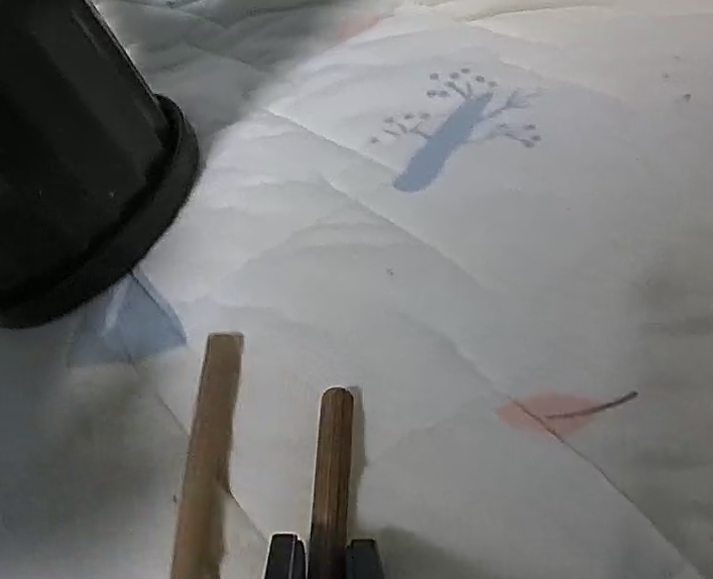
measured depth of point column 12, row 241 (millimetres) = 176
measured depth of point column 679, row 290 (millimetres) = 137
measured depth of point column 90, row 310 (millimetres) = 195
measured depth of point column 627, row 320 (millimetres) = 137
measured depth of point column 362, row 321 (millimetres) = 159
